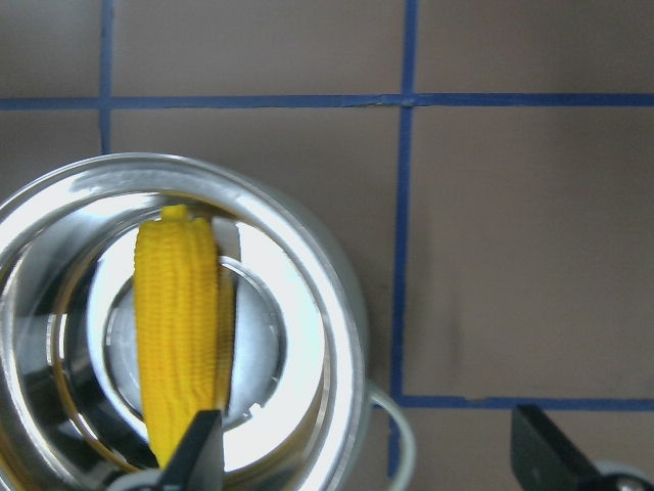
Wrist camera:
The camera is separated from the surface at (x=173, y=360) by 30.0 centimetres.
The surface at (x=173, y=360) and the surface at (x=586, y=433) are 31.3 centimetres apart.
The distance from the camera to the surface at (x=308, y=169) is 37.7 centimetres.
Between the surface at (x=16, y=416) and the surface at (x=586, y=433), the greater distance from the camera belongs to the surface at (x=586, y=433).
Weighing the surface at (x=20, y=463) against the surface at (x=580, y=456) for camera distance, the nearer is the surface at (x=580, y=456).
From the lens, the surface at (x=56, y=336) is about 33.6 centimetres away.
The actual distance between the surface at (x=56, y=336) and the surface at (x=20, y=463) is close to 8.3 centimetres.
